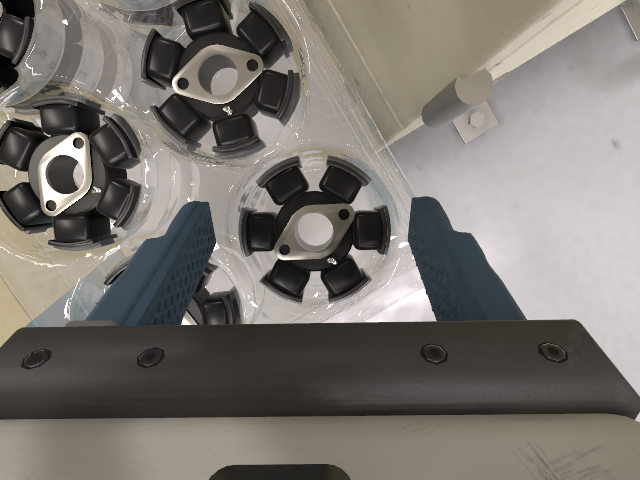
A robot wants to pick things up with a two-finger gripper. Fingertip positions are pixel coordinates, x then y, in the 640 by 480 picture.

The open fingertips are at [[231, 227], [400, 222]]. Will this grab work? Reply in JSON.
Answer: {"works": true}

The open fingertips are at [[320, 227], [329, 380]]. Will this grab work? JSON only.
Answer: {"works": false, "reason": "finger_hits_object"}

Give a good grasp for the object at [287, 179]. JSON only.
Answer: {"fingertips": [[233, 200], [397, 254]]}

